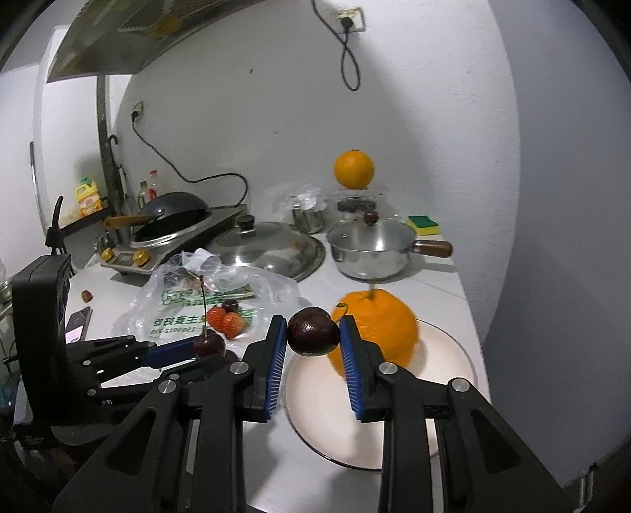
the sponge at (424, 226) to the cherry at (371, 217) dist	23.2 centimeters.
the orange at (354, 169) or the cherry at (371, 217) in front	The cherry.
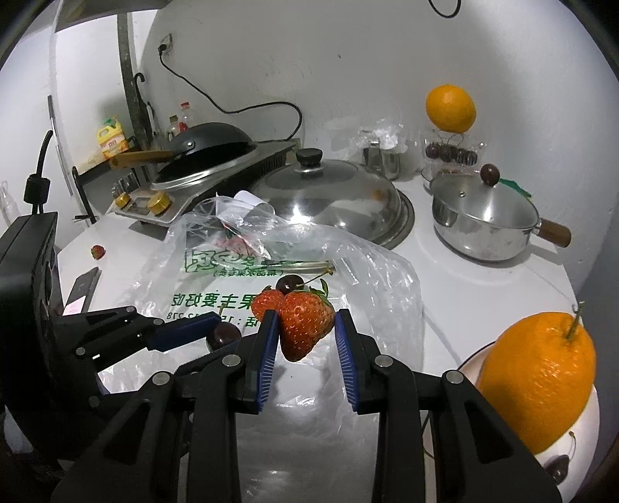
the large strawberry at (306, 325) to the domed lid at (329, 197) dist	23.2 centimeters.
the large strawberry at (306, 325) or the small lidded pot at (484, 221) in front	The large strawberry.
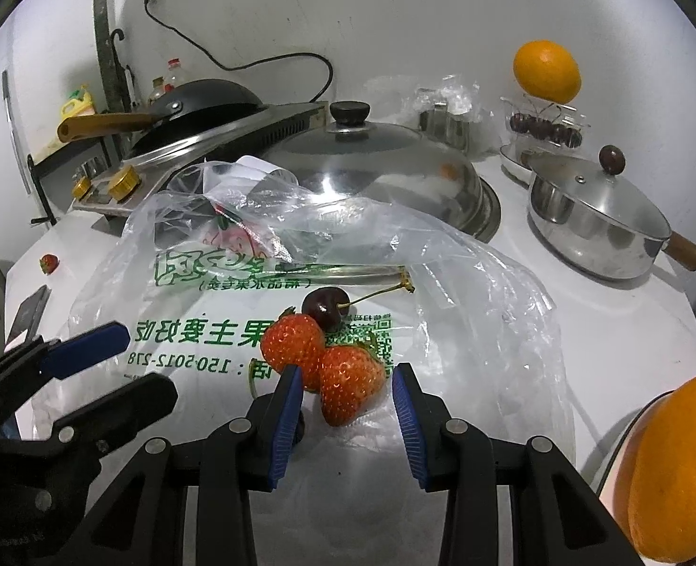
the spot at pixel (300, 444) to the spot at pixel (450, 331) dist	9.0 centimeters.
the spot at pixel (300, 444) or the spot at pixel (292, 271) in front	The spot at pixel (300, 444).
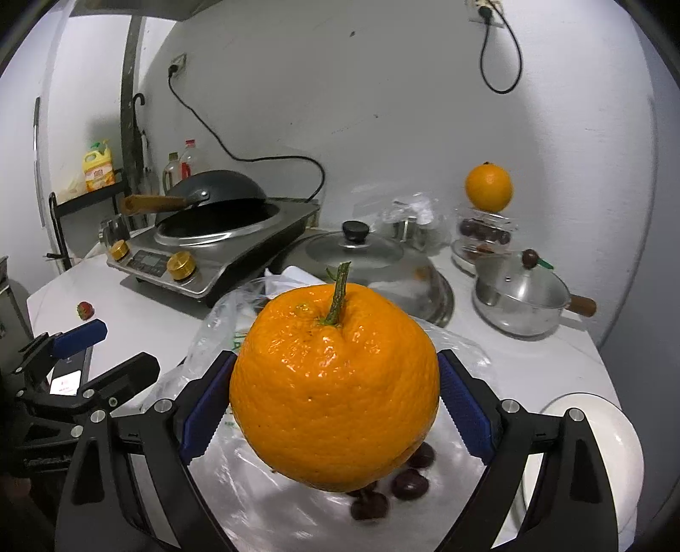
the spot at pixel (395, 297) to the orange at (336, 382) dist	27.7 centimeters.
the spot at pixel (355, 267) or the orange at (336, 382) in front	The orange at (336, 382).
